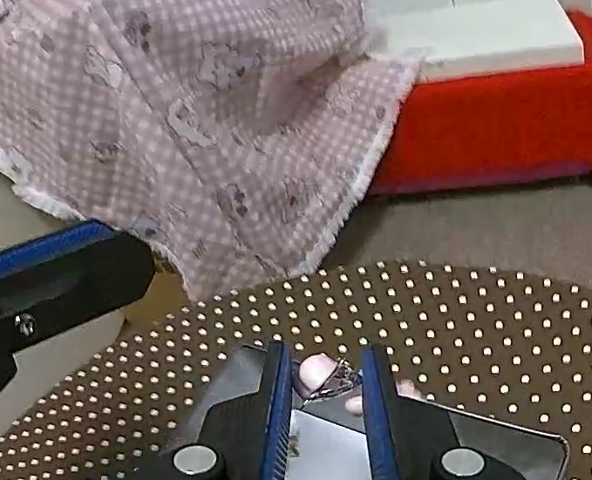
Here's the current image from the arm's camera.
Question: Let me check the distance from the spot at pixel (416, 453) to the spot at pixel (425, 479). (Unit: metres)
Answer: 0.006 metres

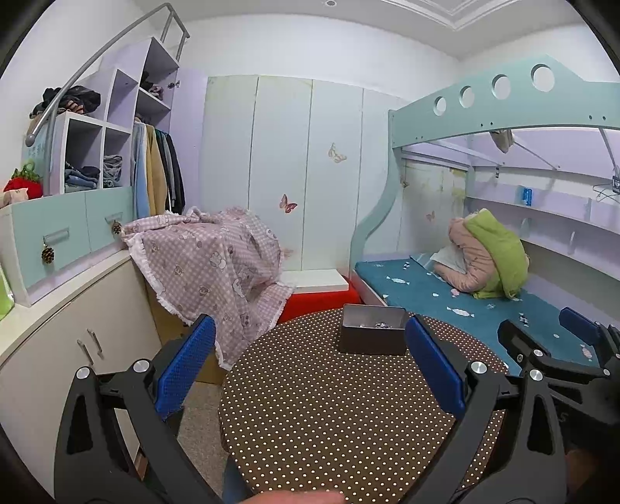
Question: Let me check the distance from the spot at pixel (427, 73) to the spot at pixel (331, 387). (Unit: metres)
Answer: 2.401 metres

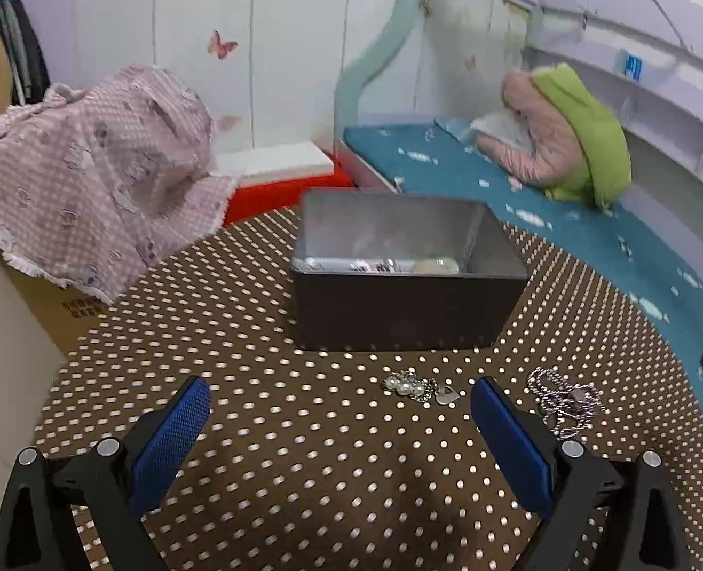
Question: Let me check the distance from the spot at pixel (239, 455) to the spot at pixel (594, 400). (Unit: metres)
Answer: 0.246 metres

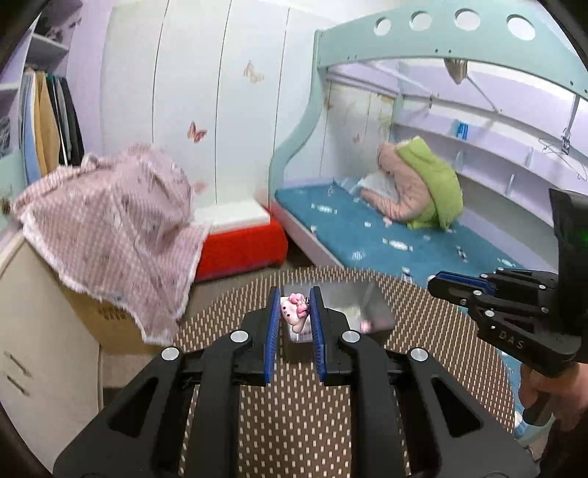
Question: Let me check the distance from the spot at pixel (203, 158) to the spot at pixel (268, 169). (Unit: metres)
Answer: 0.455 metres

